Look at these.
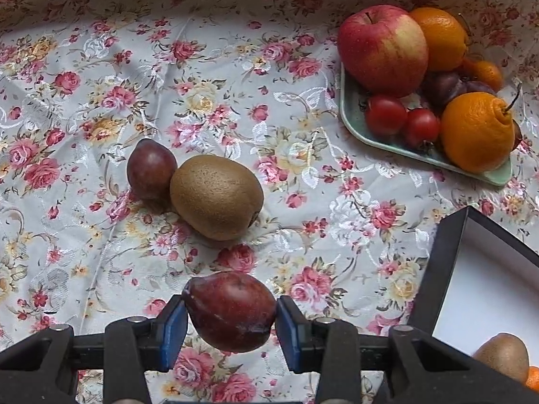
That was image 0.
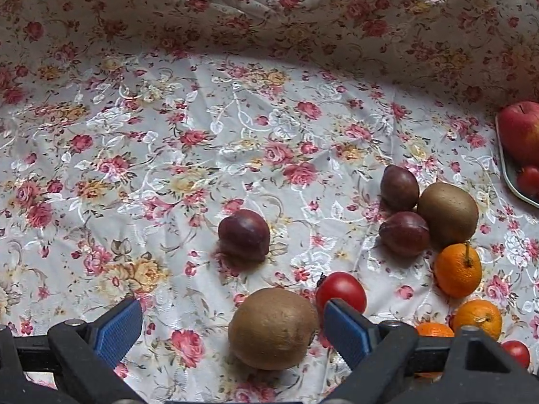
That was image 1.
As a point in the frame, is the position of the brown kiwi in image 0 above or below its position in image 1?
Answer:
Above
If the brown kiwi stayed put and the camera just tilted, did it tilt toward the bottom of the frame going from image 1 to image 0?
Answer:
Yes
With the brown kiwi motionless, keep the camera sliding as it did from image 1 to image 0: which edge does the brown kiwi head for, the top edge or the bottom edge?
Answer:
The top edge
